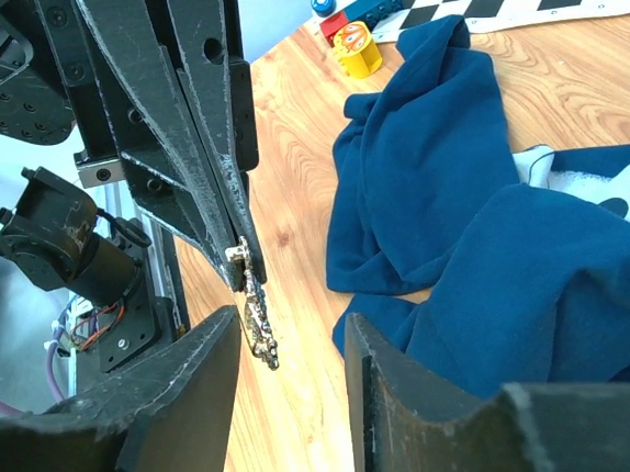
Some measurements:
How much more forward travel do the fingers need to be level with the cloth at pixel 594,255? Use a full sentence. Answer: The forward distance from the fingertips along the gripper's axis to the cloth at pixel 594,255 is 3.0 centimeters.
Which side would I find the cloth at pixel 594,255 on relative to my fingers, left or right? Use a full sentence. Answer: With the gripper as reference, the cloth at pixel 594,255 sits to the right.
